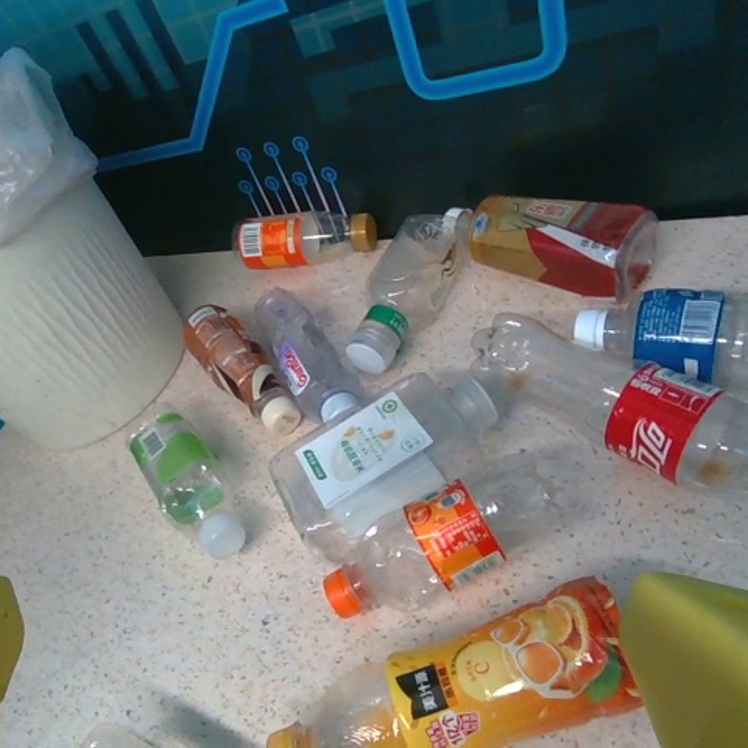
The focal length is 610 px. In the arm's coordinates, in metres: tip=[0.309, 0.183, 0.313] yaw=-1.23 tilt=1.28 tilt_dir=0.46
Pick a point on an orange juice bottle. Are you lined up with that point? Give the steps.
Orange juice bottle: at (508, 677)
Where the gripper would land if lowered straight down: below the picture
Gap right in the picture: about 0.004 m
Gap up in the picture: about 0.066 m
Picture right, in the arm's axes = (cos(yaw), sin(yaw)) = (cos(-1.23), sin(-1.23)) = (0.334, -0.942)
Picture up, in the arm's axes = (-sin(yaw), cos(yaw)) = (0.942, 0.334)
Move = gap right * picture right + gap up * picture up = 0.004 * (0.334, -0.942) + 0.066 * (0.942, 0.334) = (0.064, 0.018) m
Goal = tip + move = (0.309, 0.183) + (0.064, 0.018) = (0.373, 0.201) m
Length of the move = sqrt(0.064^2 + 0.018^2) = 0.066 m
Lined up (within 0.02 m)? 0.066 >= 0.02, so no
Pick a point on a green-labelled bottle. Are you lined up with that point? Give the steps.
Green-labelled bottle: at (179, 477)
Where the gripper would land if lowered straight down: below the picture
Gap right in the picture: about -0.208 m
Gap up in the picture: about 0.243 m
Picture right, in the arm's axes = (cos(yaw), sin(yaw)) = (cos(-1.23), sin(-1.23)) = (0.334, -0.942)
Picture up, in the arm's axes = (-sin(yaw), cos(yaw)) = (0.942, 0.334)
Move = gap right * picture right + gap up * picture up = -0.208 * (0.334, -0.942) + 0.243 * (0.942, 0.334) = (0.159, 0.277) m
Goal = tip + move = (0.309, 0.183) + (0.159, 0.277) = (0.468, 0.460) m
Length of the move = sqrt(0.159^2 + 0.277^2) = 0.319 m
Lined up (within 0.02 m)? 0.319 >= 0.02, so no
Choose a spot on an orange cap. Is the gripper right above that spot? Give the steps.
Orange cap: at (343, 592)
Where the gripper would land if lowered straight down: below the picture
Gap right in the picture: about -0.087 m
Gap up in the picture: about 0.139 m
Picture right, in the arm's axes = (cos(yaw), sin(yaw)) = (cos(-1.23), sin(-1.23)) = (0.334, -0.942)
Picture up, in the arm's axes = (-sin(yaw), cos(yaw)) = (0.942, 0.334)
Move = gap right * picture right + gap up * picture up = -0.087 * (0.334, -0.942) + 0.139 * (0.942, 0.334) = (0.102, 0.128) m
Goal = tip + move = (0.309, 0.183) + (0.102, 0.128) = (0.411, 0.311) m
Length of the move = sqrt(0.102^2 + 0.128^2) = 0.164 m
Lined up (within 0.02 m)? 0.164 >= 0.02, so no
